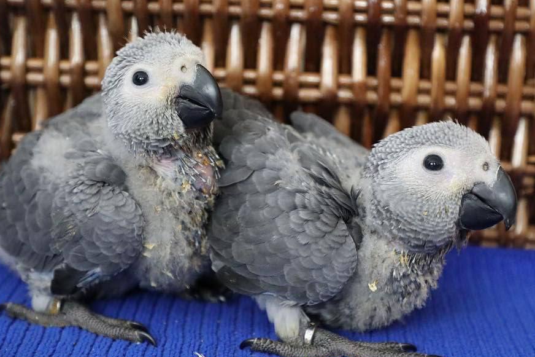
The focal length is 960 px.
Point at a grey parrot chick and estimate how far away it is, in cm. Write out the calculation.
Pixel: (112, 189)
Endpoints: (35, 321), (197, 48)
Apparent span = √((197 - 35)² + (321 - 48)²) = 317 px
Real span ≈ 13.5 cm
Distance = focal length × real span / apparent span = 960 × 13.5 / 317 = 40.9 cm
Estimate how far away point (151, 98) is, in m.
0.395
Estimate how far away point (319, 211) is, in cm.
39.7
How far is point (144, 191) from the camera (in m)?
0.408
